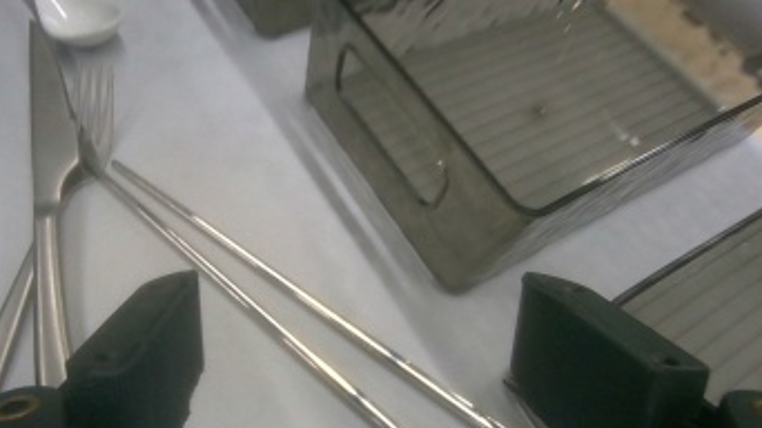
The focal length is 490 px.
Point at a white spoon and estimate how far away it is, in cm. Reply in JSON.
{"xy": [72, 23], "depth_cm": 28.7}
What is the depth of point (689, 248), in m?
0.268
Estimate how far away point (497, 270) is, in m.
0.231
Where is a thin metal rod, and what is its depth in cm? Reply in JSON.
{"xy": [417, 377], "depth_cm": 21.7}
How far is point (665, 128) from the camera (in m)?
0.304
